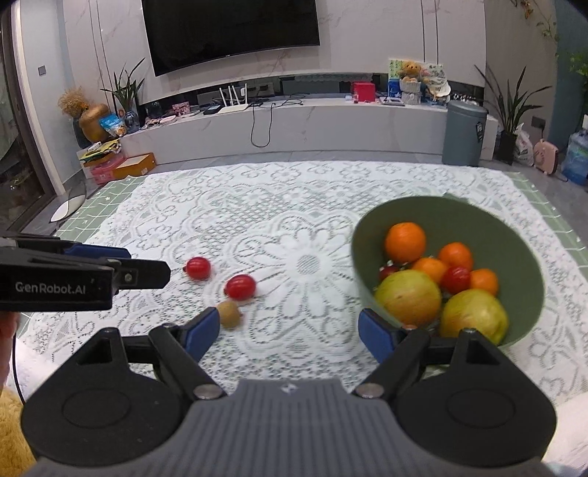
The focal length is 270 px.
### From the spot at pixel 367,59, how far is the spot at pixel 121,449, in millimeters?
2013mm

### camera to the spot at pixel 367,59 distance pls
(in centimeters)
147.4cm

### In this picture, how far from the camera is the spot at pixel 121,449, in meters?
0.033m

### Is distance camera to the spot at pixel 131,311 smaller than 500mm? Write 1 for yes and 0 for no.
1

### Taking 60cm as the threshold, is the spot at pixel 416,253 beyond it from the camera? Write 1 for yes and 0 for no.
0

